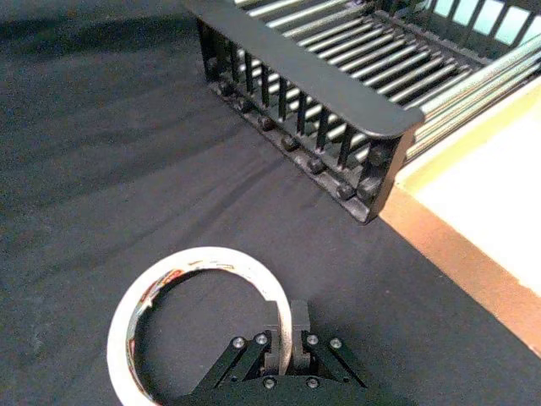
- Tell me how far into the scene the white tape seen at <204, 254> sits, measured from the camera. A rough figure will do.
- Looking through the camera, the white tape seen at <204, 254> is about 20 cm away.
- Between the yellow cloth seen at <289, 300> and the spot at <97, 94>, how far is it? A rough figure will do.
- I can't see the yellow cloth here.
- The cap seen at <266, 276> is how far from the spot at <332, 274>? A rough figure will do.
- No cap in view, so I can't say.
